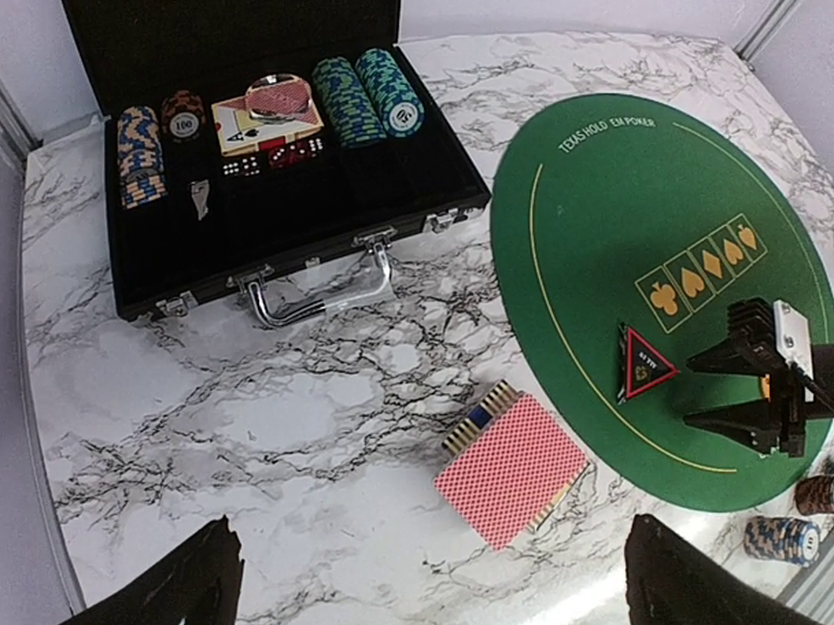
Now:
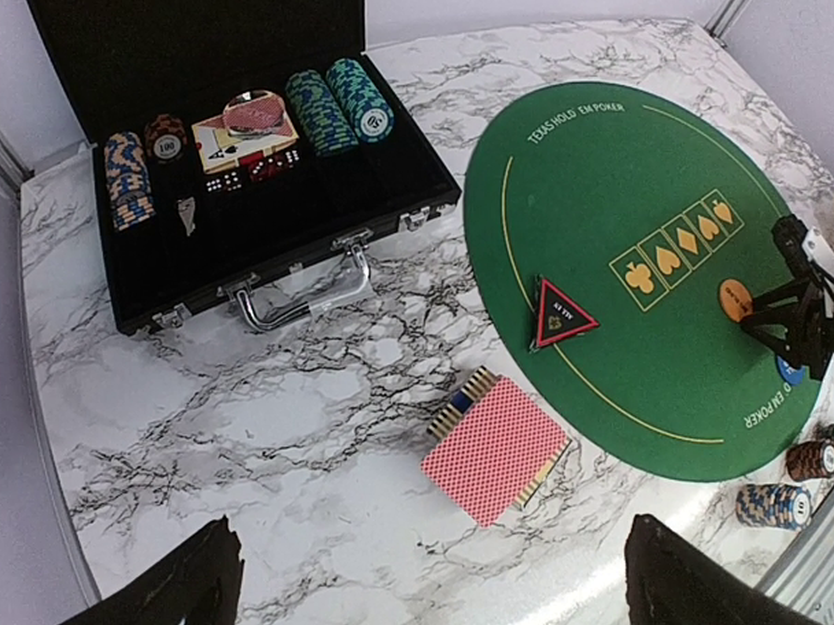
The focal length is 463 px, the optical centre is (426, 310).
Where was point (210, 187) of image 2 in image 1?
[227, 170]
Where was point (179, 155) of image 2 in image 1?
[195, 135]
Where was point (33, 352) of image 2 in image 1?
[27, 331]
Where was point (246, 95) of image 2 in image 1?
[271, 77]
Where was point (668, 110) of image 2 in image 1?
[698, 129]
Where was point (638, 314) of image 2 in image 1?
[661, 336]
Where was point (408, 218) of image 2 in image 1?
[434, 219]
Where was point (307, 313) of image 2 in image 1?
[322, 311]
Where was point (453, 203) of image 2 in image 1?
[481, 207]
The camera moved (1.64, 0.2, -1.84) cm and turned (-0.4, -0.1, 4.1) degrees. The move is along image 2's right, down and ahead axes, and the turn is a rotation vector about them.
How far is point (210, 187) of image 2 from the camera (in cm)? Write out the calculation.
Same point in image 1: (227, 170)
Lens distortion: too large to triangulate
Estimated depth ≈ 36.0 cm
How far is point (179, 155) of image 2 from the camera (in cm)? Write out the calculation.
Same point in image 1: (195, 135)
Lens distortion: too large to triangulate
Estimated depth ≈ 37.4 cm
